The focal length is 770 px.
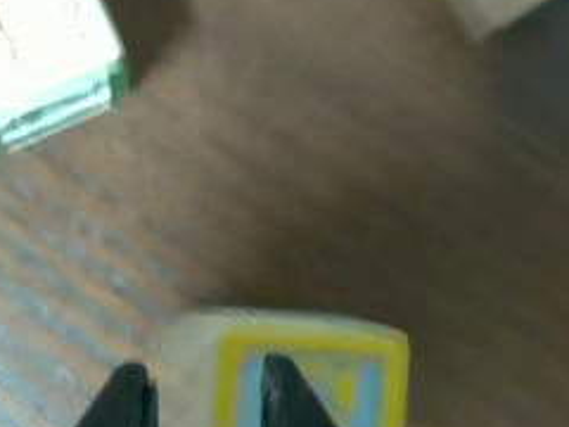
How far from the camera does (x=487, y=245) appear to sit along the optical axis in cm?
15.6

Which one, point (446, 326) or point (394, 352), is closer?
point (394, 352)

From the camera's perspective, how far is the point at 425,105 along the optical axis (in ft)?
0.509

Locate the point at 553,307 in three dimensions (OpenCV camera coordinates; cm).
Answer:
(5.1, 1.8, 15.8)

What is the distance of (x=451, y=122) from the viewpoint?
0.156m

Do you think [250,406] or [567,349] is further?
[567,349]

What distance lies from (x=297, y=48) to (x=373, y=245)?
1.62 inches

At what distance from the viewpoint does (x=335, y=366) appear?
4.87 inches

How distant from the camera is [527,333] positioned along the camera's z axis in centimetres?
15.7

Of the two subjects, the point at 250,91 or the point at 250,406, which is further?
the point at 250,91

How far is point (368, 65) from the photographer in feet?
0.505

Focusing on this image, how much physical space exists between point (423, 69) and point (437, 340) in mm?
53

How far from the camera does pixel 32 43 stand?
11.4 cm

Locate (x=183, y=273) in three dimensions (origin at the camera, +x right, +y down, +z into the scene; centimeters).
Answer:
(-1.9, 1.1, 14.5)

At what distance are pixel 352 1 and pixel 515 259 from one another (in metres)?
0.060

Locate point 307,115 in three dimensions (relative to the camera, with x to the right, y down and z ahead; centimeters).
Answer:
(0.4, -1.9, 15.1)

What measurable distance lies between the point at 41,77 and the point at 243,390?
5.6 cm

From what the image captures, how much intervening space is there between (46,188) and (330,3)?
67mm

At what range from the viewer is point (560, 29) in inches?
6.35

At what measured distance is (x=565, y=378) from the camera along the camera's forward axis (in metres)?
0.158

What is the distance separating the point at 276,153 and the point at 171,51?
2.8 centimetres
